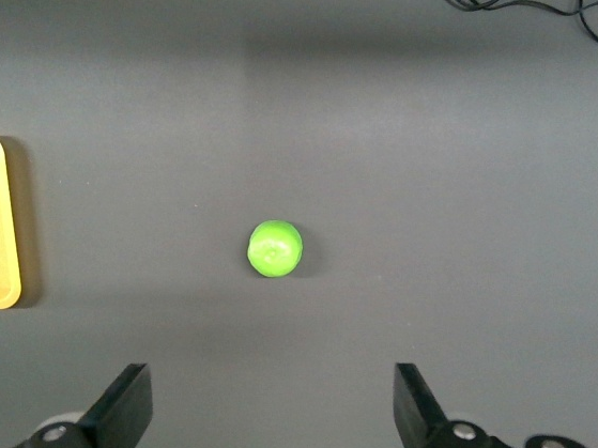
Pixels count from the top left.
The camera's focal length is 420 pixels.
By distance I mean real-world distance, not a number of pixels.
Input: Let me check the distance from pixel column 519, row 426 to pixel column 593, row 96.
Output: Close to 50.5 cm.
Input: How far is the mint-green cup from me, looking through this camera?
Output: The camera can't see the mint-green cup from here.
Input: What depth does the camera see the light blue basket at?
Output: No light blue basket in view, so I can't say.
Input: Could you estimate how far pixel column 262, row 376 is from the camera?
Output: I'd estimate 64.9 cm.
